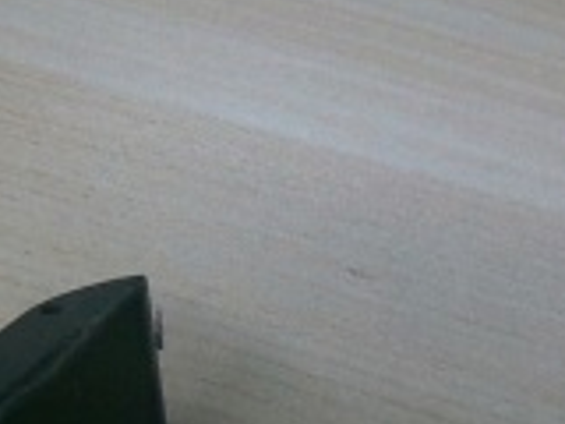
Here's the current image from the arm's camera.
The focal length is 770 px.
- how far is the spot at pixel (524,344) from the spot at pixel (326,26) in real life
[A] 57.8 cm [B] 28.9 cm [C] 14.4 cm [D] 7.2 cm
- D
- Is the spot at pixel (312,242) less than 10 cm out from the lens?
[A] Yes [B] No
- B
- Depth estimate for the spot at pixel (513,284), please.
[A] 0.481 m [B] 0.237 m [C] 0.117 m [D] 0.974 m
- C
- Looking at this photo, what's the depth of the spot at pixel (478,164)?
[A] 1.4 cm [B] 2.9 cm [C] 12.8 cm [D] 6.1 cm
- C
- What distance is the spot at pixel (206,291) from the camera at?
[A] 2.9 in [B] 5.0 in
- B
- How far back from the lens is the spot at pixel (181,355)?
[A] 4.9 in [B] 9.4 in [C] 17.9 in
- A
